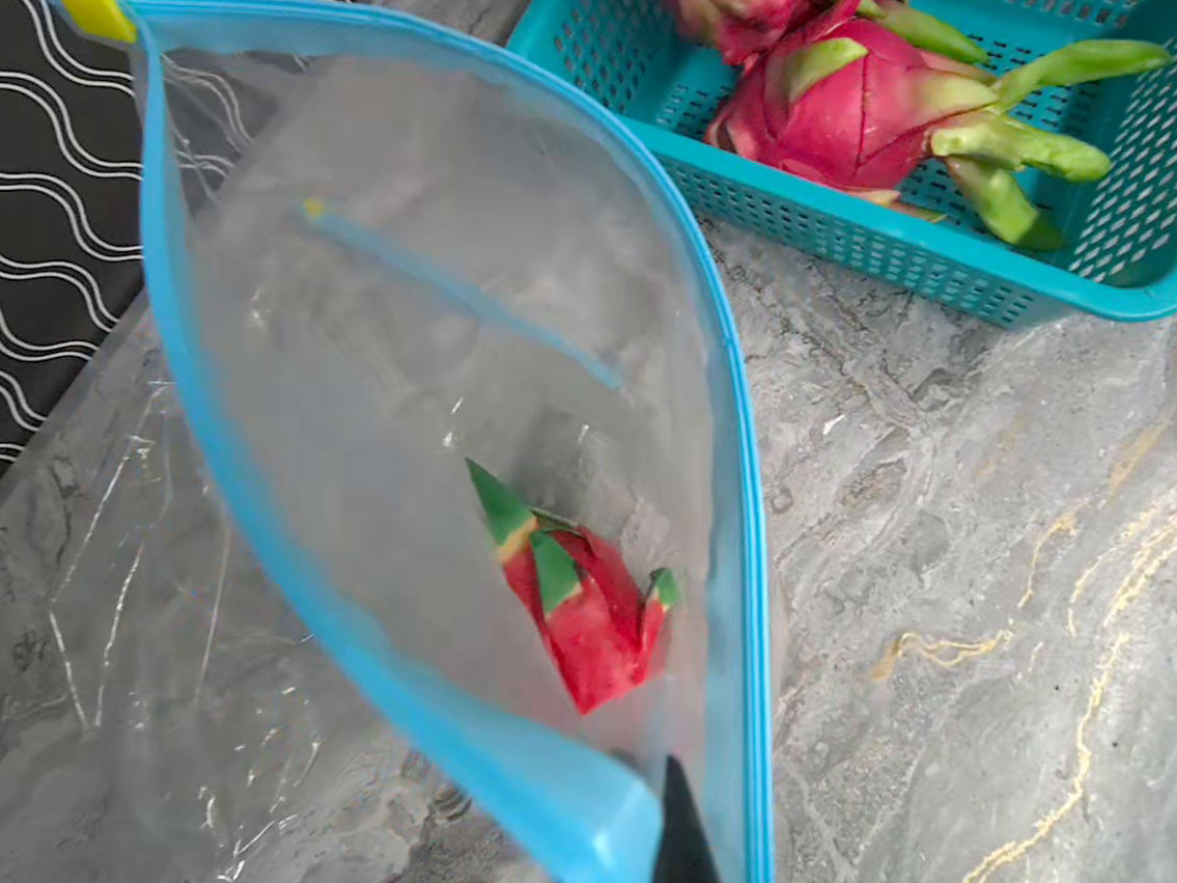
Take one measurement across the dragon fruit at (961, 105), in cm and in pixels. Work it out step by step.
Actual size: about 17.9 cm
Edge pixels: (782, 41), (1108, 158)
Size in the image = sqrt((1108 - 782)^2 + (158 - 41)^2) = 346 px
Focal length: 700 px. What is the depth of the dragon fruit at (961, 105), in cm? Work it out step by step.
Distance from the camera = focal length * actual size / size in the image = 700 * 17.9 / 346 = 36.2 cm
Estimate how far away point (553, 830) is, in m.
0.073
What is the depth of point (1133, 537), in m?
0.354
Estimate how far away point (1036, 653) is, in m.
0.345
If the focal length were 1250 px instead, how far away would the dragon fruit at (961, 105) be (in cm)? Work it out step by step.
Distance from the camera = focal length * actual size / size in the image = 1250 * 17.9 / 346 = 64.7 cm
